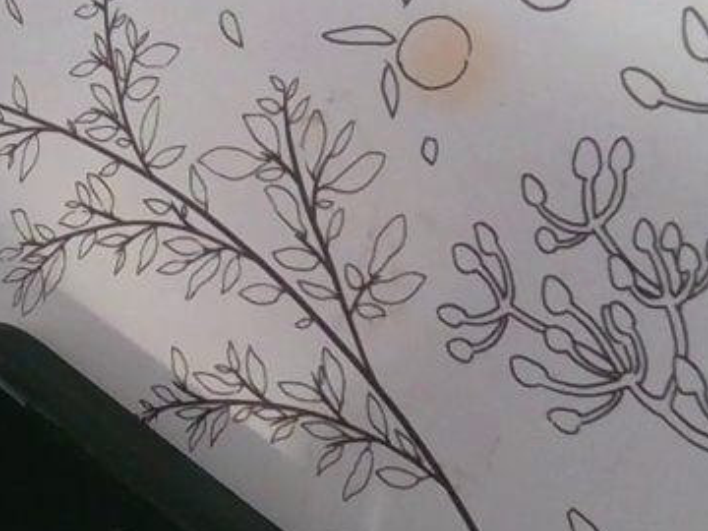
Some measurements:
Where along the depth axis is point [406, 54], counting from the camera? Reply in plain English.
Its depth is about 10.5cm.

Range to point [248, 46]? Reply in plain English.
That's 11.1cm.

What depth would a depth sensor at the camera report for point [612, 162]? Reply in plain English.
Roughly 9.7cm.

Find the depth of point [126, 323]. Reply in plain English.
Point [126, 323] sits about 11.5cm away.

